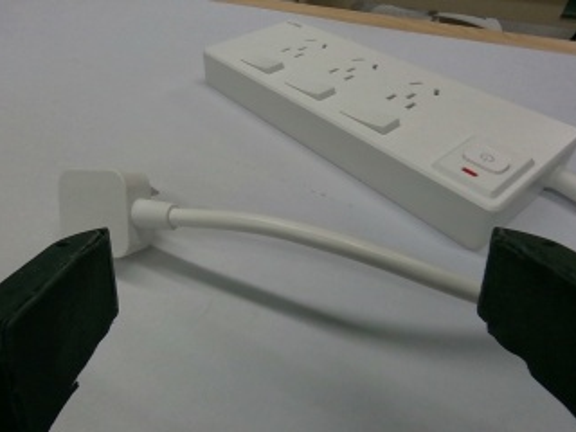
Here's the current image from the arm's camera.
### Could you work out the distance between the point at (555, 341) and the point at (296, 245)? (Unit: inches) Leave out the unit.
4.3

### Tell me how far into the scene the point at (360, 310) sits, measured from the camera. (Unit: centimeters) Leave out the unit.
15.2

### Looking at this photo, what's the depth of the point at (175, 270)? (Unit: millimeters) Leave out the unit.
162

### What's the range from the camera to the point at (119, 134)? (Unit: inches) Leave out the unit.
9.3

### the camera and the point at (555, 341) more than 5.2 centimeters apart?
Yes.

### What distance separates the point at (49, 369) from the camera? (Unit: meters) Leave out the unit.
0.064

